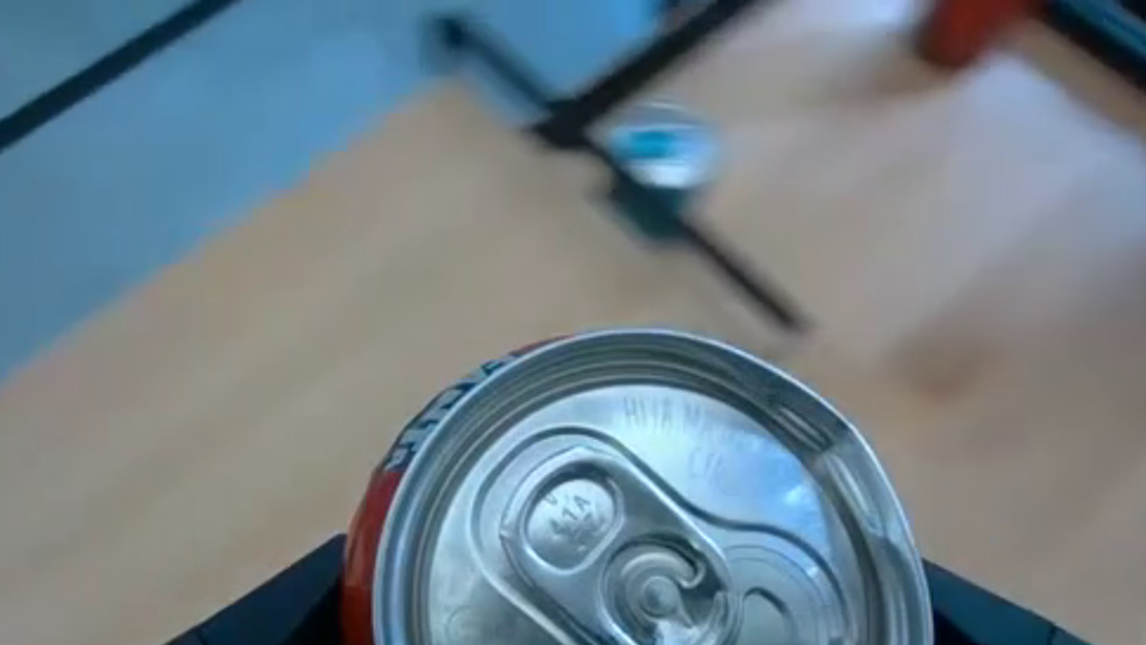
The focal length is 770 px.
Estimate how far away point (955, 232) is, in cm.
49.6
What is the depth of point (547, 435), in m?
0.080
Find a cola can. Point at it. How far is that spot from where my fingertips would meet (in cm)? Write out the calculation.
Where the fingertips would meet: pixel (576, 566), depth ≈ 11.0 cm
Cola can: pixel (636, 624), depth ≈ 7.5 cm
Forward = object depth − fingertip depth = 7.5 − 11.0 = -3.5 cm
Right of the fingertips ≈ 0.3 cm
Down from the fingertips ≈ 0.0 cm
Distance = √(forward² + right² + down²) = √((-3.5)² + 0.3² + 0.0²) = 3.5 cm
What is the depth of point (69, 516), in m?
0.283
